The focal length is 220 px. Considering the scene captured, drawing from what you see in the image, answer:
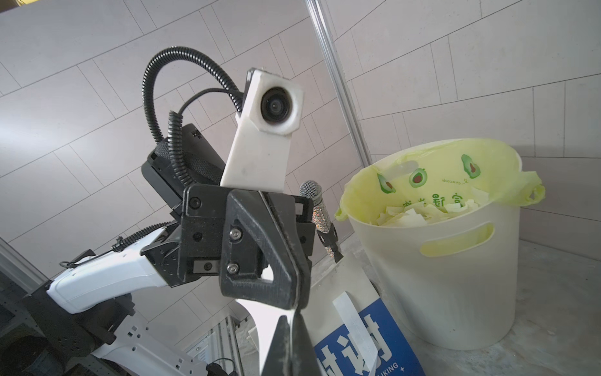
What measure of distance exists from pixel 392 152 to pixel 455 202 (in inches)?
11.82

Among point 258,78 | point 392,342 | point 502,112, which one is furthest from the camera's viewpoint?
point 502,112

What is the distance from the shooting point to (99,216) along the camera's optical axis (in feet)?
1.875

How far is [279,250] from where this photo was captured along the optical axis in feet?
0.342

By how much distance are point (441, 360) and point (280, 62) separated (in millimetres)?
811

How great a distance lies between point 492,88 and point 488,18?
11.3cm

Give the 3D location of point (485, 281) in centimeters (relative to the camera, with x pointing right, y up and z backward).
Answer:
(27.5, -13.2, -33.2)

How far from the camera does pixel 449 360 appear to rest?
40.5 centimetres

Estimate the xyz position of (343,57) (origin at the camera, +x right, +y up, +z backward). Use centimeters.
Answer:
(13.2, 38.1, -71.6)

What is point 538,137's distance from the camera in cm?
43.0

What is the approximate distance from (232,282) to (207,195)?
62 mm

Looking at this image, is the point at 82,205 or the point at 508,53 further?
the point at 82,205

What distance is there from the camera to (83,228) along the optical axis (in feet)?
1.834

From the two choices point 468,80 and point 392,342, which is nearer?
point 392,342

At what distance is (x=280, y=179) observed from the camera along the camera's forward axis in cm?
17.2

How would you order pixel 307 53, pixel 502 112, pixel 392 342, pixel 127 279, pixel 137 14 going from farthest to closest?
1. pixel 307 53
2. pixel 137 14
3. pixel 502 112
4. pixel 392 342
5. pixel 127 279

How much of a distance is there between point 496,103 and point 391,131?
266 mm

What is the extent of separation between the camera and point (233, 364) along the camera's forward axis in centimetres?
57.8

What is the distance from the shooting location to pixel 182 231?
6.15 inches

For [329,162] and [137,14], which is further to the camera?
[329,162]

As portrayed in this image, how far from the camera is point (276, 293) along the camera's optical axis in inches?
3.90

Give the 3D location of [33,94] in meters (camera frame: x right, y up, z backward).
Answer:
(-0.627, 0.206, -0.487)

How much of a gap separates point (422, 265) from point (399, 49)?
48.3 cm
